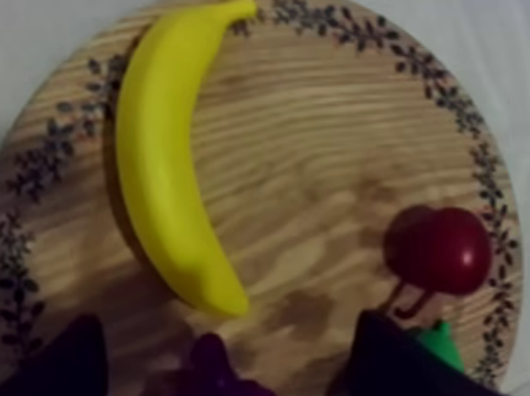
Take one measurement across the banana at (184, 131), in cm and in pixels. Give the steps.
Physical span ~ 13.4 cm
Edge pixels: (180, 296), (188, 8)
Apparent span = sqrt((188 - 180)**2 + (296 - 8)**2) = 288 px
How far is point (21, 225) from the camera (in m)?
0.233
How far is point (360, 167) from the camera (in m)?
0.293
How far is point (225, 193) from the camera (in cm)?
27.0
